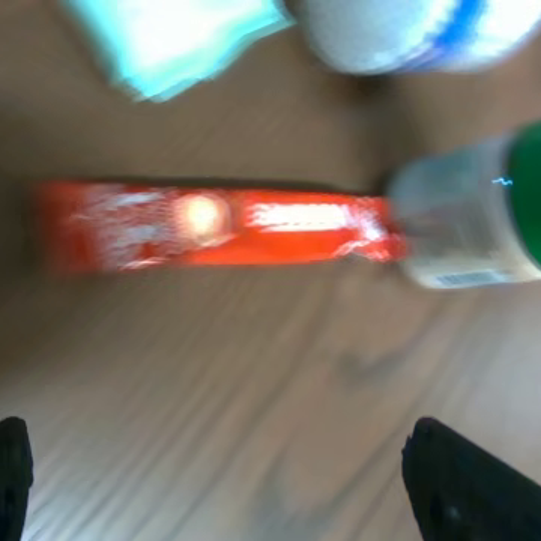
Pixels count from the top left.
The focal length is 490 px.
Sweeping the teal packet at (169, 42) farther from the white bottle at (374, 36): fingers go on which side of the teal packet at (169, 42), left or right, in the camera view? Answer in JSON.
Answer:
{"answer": "right"}
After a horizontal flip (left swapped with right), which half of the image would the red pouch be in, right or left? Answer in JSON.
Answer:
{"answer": "right"}
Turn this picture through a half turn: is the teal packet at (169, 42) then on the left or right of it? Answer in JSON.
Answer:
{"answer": "right"}
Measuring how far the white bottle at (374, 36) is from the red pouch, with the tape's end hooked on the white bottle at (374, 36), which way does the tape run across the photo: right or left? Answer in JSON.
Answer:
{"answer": "left"}
